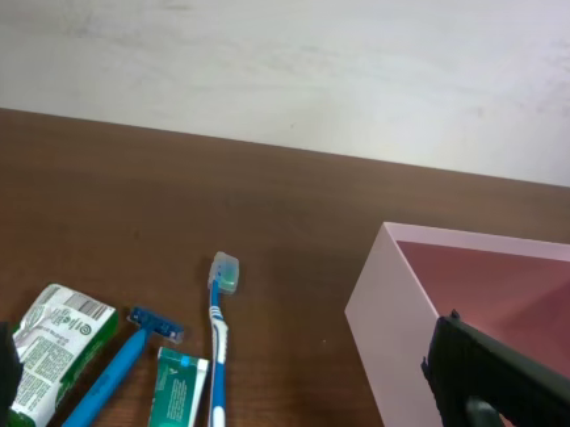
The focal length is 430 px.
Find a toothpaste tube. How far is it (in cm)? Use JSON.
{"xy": [183, 369], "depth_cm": 27.2}
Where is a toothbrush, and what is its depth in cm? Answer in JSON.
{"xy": [223, 267], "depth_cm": 36.0}
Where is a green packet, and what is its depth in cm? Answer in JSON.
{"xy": [70, 322], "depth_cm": 26.2}
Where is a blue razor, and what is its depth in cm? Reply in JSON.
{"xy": [154, 323], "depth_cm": 30.0}
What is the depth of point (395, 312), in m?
0.283
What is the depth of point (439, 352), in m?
0.091
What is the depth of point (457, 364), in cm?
8.4
